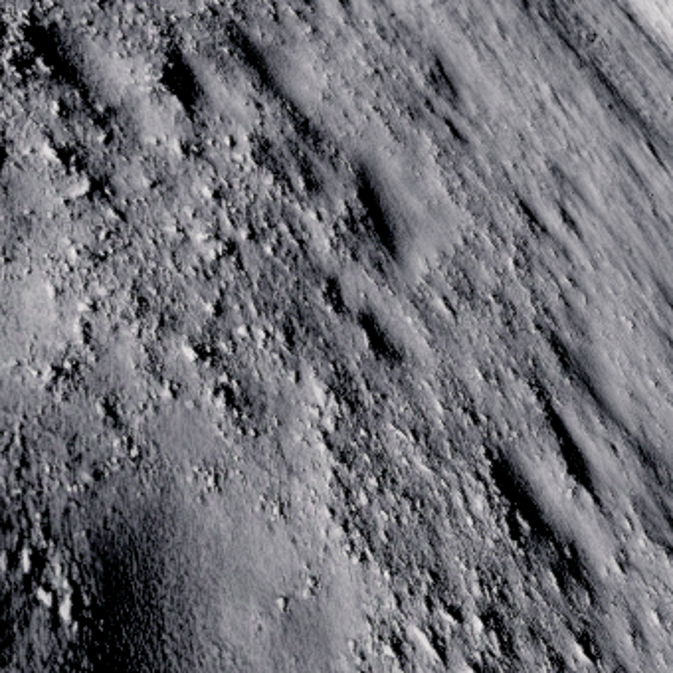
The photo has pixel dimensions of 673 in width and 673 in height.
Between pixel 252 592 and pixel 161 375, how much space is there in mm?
1007

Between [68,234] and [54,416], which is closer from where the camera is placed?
[54,416]

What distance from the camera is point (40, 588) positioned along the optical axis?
2.17 m

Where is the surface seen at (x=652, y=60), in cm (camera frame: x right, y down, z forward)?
(1170, -1060, 2527)

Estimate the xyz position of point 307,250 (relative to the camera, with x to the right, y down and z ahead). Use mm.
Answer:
(-217, -604, 4341)

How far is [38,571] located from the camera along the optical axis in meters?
2.19

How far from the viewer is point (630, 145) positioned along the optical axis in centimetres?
1369

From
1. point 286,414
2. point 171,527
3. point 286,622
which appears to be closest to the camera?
point 171,527

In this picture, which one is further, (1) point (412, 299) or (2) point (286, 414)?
(1) point (412, 299)

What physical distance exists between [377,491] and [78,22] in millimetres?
3491

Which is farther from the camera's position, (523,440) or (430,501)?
(523,440)

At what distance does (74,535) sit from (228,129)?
10.0ft

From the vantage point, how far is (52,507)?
2.32 m

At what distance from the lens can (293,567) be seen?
119 inches

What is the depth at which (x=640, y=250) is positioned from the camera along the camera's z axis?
9.93m

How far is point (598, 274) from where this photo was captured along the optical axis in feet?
26.9

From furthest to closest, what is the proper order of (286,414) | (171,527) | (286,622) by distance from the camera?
1. (286,414)
2. (286,622)
3. (171,527)

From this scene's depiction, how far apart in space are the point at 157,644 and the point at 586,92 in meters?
14.4

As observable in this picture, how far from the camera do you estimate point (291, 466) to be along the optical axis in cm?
331

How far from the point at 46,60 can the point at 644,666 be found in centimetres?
521

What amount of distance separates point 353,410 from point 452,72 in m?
6.48

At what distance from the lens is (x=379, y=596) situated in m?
3.32

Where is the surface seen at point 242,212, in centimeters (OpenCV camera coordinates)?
(-63, -82, 404)
